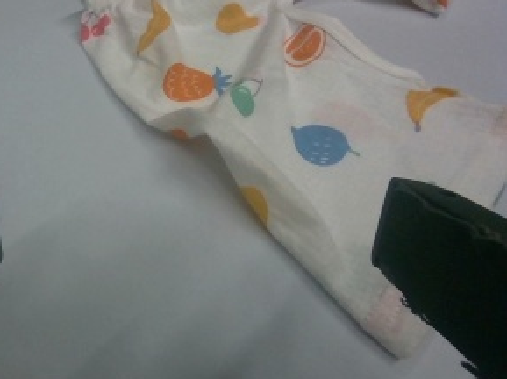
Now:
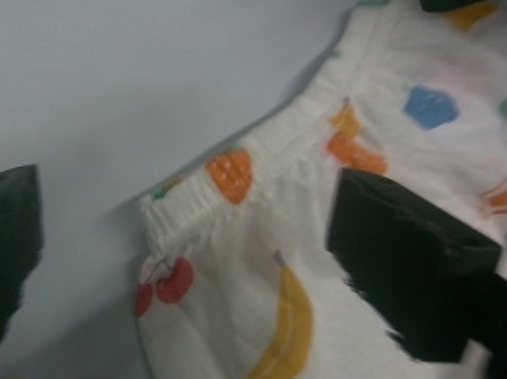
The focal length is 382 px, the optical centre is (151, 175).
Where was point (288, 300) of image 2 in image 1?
[158, 14]
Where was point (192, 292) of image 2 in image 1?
[110, 25]
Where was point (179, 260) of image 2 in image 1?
[102, 14]
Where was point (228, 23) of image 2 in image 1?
out of view
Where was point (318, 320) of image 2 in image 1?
[177, 23]
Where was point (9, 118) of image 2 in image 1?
out of view
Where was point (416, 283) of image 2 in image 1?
on the gripper
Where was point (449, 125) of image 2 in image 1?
out of view
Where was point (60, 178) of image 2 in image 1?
[36, 5]
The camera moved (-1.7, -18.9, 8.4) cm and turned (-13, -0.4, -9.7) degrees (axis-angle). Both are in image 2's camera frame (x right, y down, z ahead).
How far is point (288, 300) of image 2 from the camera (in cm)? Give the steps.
Same point in image 1: (158, 14)
Lens distortion: small
Without the rotation = (158, 14) rotated by (13, 0.4, 9.7) degrees = (201, -96)
Disparity in y = -96 - 300 = -396 px
Pixels from centre = -96 - 175 = -271 px
Depth = (focal length * move down - pixels from centre * move ahead) / disparity = (382 * (-18.9) - (-271) * 8.4) / (-396) = (-7219.8 - (-2276.4)) / (-396) = -4943.4 / (-396) = 12.5 cm
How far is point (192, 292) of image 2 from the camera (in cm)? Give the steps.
Same point in image 1: (110, 25)
Lens distortion: small
Without the rotation = (110, 25) rotated by (13, 0.4, 9.7) degrees = (145, -92)
Disparity in y = -92 - 292 = -384 px
Pixels from centre = -92 - 175 = -267 px
Depth = (focal length * move down - pixels from centre * move ahead) / disparity = (382 * (-18.9) - (-267) * 8.4) / (-384) = (-7219.8 - (-2242.8)) / (-384) = -4977 / (-384) = 13.0 cm
